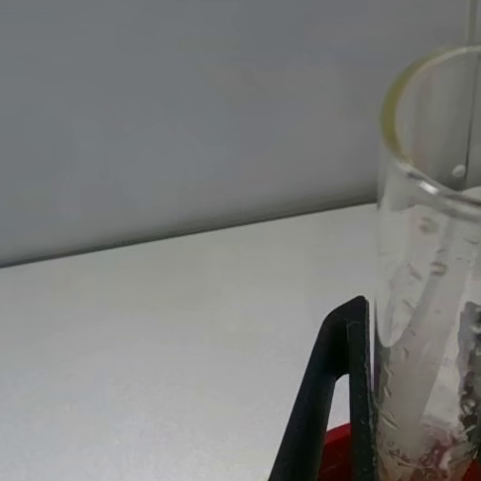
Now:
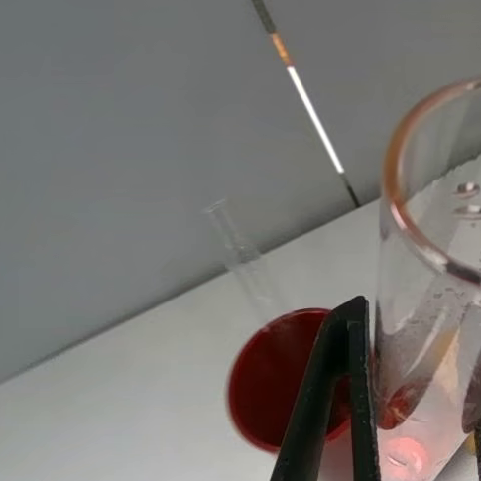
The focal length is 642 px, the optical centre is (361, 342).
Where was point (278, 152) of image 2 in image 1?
[390, 70]
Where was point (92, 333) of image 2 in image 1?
[4, 258]
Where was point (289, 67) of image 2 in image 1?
out of view
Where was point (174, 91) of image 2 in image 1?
out of view
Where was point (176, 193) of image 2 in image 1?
[199, 89]
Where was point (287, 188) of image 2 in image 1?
[377, 130]
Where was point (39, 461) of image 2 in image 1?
out of view
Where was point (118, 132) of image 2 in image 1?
out of view
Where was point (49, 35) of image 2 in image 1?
out of view
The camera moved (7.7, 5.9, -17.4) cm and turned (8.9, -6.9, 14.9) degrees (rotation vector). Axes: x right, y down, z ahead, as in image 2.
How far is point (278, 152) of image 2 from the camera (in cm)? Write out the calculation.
In image 1: (390, 70)
Lens distortion: small
With the camera's turn undone = (390, 70) rotated by (-8.9, 6.9, -14.9) degrees = (408, 171)
Parallax in x = 408 - 278 = 130 px
Pixels from centre = 408 - 361 = 47 px
Depth = (focal length · move right - pixels from centre · move ahead) / parallax = (642 · 7.7 - 47 · (-17.4)) / 130 = (4943.4 - (-817.8)) / 130 = 5761.2 / 130 = 44.3 cm
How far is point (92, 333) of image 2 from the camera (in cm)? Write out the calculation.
In image 1: (4, 258)
Lens distortion: small
With the camera's turn undone = (4, 258) rotated by (-8.9, 6.9, -14.9) degrees = (102, 439)
Parallax in y = 439 - 333 = 106 px
Pixels from centre = 439 - 342 = 97 px
Depth = (focal length · move down - pixels from centre · move ahead) / parallax = (642 · 5.9 - 97 · (-17.4)) / 106 = (3787.8 - (-1687.8)) / 106 = 5475.6 / 106 = 51.7 cm
